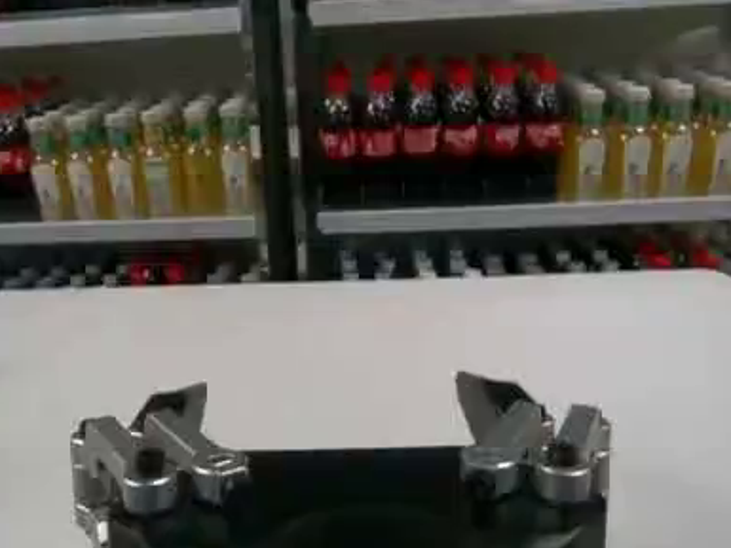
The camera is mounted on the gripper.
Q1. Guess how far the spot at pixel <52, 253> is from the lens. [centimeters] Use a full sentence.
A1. The depth of the spot at pixel <52, 253> is 137.2 centimeters.

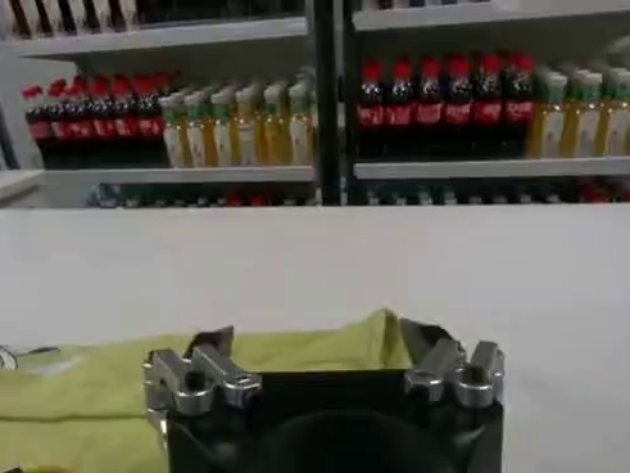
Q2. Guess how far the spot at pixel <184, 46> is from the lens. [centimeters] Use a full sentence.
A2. The depth of the spot at pixel <184, 46> is 138.0 centimeters.

